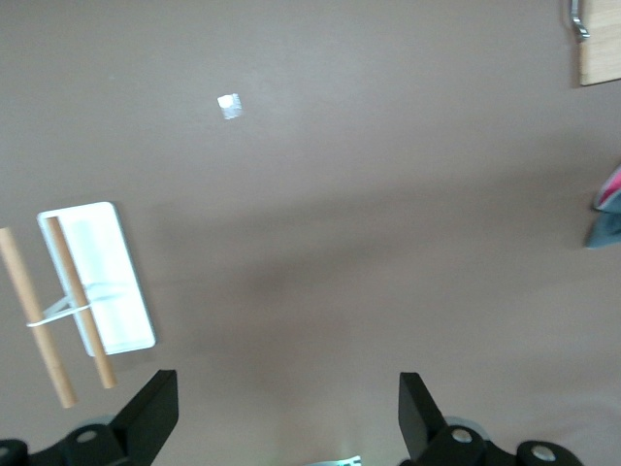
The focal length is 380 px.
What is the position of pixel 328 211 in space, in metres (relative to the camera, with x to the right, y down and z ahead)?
(0.023, -0.039, 0.573)

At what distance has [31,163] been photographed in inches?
20.73

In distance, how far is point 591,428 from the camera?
713 mm

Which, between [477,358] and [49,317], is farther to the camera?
[477,358]

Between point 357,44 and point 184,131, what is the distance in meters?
0.270

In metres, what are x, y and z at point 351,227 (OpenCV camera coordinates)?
(0.059, -0.015, 0.581)

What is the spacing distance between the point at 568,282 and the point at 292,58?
573mm

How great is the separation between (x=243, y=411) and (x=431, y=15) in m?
0.686

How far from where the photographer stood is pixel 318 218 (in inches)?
22.62

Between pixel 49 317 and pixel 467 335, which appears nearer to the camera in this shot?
pixel 49 317

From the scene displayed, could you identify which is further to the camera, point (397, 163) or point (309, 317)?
point (309, 317)

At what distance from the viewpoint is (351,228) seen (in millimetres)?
582

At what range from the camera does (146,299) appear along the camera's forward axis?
0.588 meters

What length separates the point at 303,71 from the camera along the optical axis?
520mm

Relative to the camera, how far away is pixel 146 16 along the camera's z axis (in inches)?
19.31

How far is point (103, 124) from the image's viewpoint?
520 millimetres

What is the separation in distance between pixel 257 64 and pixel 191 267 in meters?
0.312

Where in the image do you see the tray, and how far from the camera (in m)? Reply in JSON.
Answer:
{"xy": [97, 278], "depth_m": 0.569}
